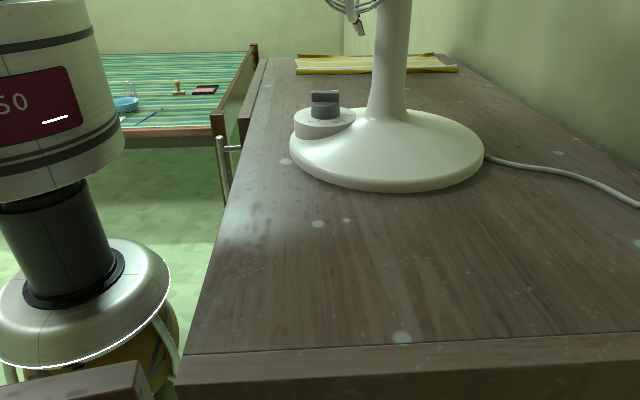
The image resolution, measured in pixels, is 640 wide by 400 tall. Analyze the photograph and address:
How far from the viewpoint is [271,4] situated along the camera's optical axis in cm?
281.1

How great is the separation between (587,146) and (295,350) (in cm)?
41.2

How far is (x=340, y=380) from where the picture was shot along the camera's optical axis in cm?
19.8

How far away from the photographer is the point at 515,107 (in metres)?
0.556

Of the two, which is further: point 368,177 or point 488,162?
point 488,162

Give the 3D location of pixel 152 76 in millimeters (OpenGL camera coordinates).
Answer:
(-981, 723, -2274)

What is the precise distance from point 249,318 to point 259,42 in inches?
118.80

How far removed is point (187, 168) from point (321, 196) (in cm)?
200.3

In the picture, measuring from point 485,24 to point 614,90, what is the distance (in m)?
0.351

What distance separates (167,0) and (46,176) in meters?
2.659

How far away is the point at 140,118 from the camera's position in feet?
5.404

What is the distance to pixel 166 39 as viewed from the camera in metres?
2.894

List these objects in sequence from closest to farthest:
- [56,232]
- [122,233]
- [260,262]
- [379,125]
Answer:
[260,262] < [379,125] < [56,232] < [122,233]

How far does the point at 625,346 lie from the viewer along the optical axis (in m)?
0.210

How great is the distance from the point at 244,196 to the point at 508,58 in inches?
20.72

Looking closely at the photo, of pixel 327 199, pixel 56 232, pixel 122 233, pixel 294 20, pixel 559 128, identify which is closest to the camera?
pixel 327 199

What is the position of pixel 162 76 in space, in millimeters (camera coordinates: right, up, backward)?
(-921, 722, -2271)

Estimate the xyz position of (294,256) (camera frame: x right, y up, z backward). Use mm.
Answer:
(-18, -40, -278)

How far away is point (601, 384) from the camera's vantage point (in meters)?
0.213

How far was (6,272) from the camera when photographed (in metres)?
1.464

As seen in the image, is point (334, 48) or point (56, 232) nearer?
point (56, 232)

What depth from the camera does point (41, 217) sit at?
690 millimetres

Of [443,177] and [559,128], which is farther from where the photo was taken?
[559,128]
